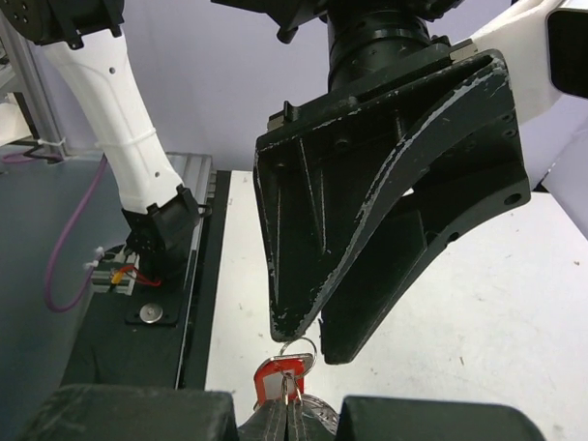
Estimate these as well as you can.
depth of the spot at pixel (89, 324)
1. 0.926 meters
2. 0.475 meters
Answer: 2
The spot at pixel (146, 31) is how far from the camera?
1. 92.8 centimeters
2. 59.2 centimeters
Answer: 2
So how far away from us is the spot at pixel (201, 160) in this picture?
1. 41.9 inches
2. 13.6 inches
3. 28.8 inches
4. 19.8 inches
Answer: 3
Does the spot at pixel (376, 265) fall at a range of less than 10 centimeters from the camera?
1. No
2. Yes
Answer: 1
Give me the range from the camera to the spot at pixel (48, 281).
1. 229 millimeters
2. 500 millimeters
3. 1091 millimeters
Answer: 2
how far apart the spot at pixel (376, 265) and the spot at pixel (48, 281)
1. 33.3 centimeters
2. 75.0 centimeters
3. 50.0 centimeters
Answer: 3
